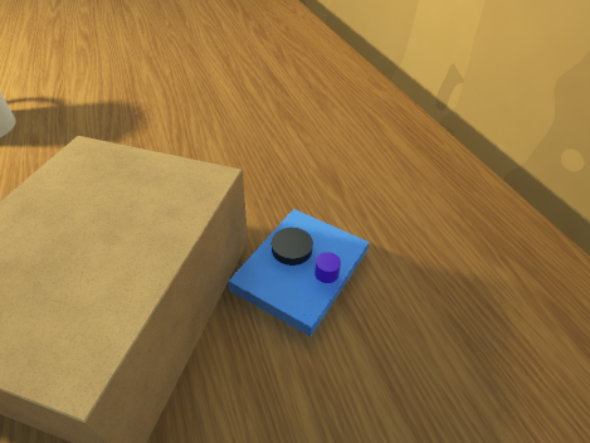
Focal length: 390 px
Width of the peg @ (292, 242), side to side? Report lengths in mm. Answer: 38 millimetres
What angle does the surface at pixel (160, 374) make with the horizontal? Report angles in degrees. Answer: 90°
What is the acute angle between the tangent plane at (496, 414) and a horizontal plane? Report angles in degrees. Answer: 0°
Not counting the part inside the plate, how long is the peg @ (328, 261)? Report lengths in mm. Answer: 16 millimetres
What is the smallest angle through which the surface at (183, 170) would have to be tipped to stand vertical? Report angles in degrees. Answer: 90°
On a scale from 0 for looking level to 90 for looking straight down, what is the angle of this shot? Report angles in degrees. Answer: 45°
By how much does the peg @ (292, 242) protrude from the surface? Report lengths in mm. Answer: 10 millimetres
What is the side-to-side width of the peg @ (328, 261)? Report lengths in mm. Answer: 21 millimetres
